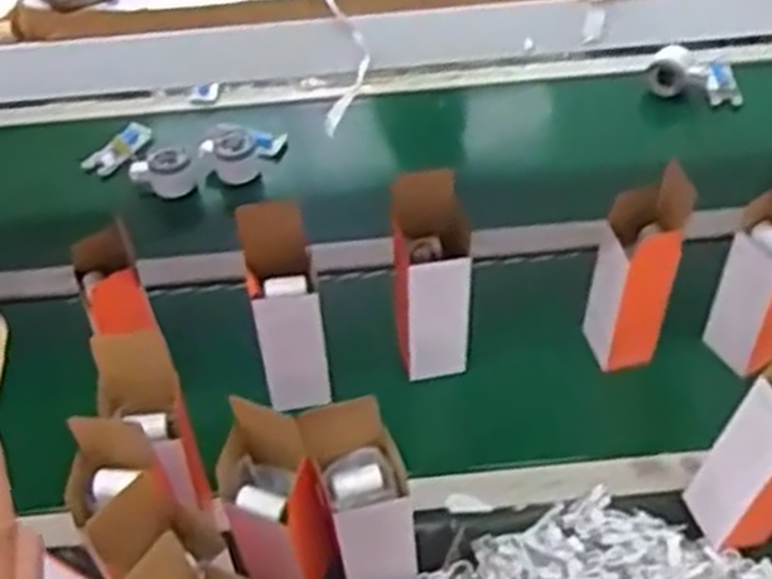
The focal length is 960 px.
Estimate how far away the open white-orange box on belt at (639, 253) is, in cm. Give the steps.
Endpoints: (672, 158), (617, 371)
True size ≈ 22.9 cm
Size in pixels = sqrt((672 - 617)^2 + (371 - 158)^2) = 220 px
Distance = focal length * true size / size in pixels = 960 * 22.9 / 220 = 99.9 cm
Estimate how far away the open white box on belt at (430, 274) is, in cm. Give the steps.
Endpoints: (428, 170), (436, 378)
True size ≈ 21.5 cm
Size in pixels = sqrt((436 - 428)^2 + (378 - 170)^2) = 208 px
Distance = focal length * true size / size in pixels = 960 * 21.5 / 208 = 99.2 cm
